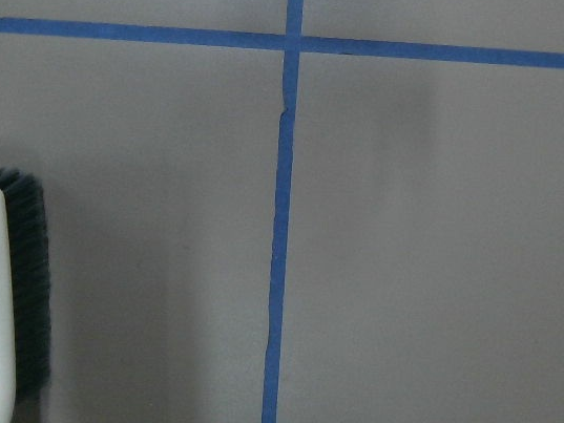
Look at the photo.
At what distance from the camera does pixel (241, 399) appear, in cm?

33.6 cm

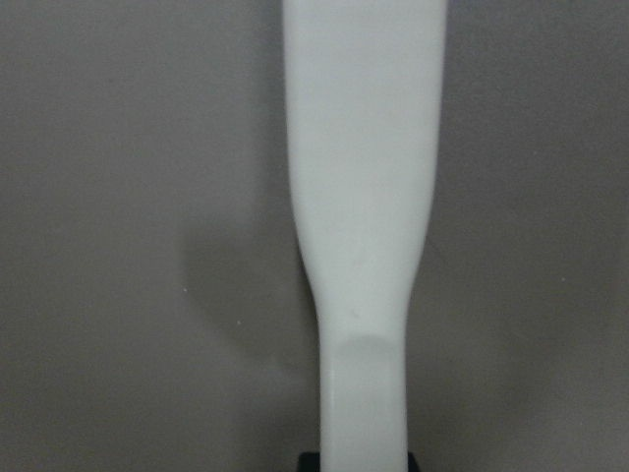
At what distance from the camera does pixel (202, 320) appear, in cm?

18.9 cm

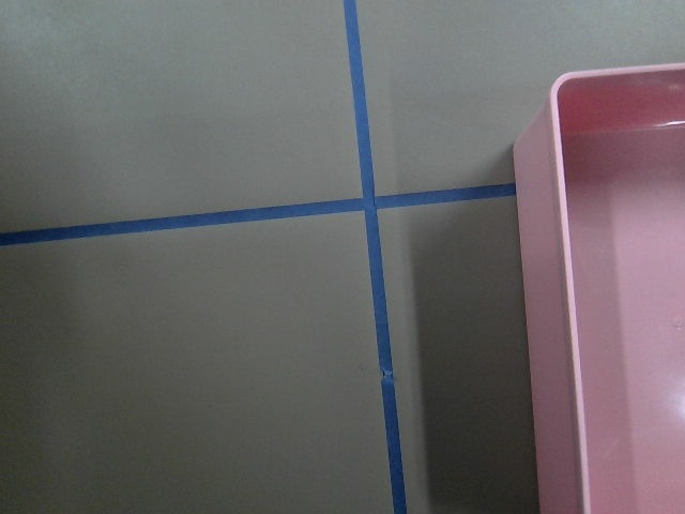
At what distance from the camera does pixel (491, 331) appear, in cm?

38.5 cm

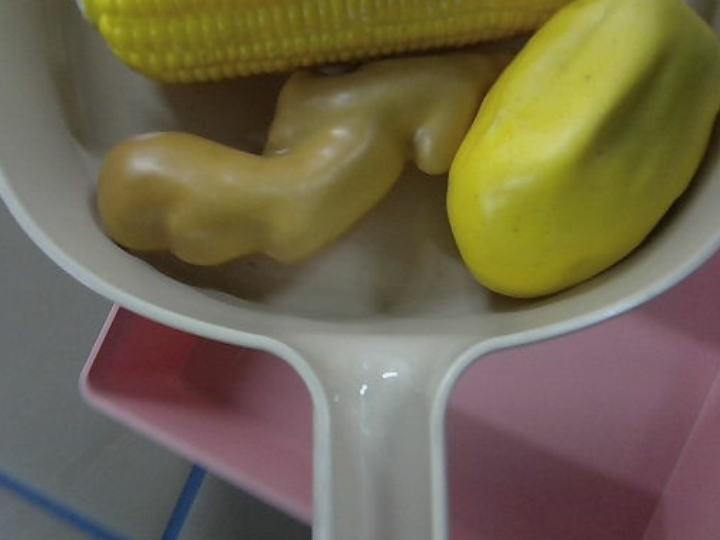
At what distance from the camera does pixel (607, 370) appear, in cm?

40.4 cm

